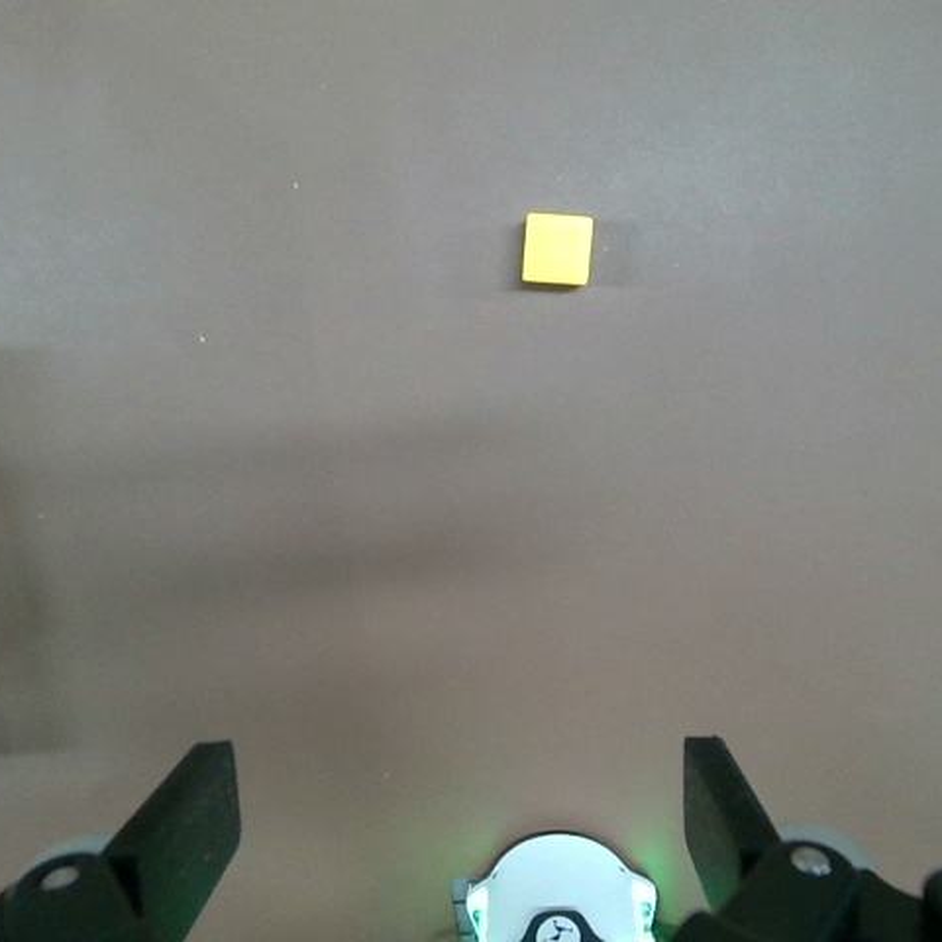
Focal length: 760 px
### Is the block small enough across to fit a 0.03 meters opening? (Y/N)
N

### What distance is the block from the camera at? I need it in m. Reply in plain English.
It's roughly 0.59 meters from the lens.

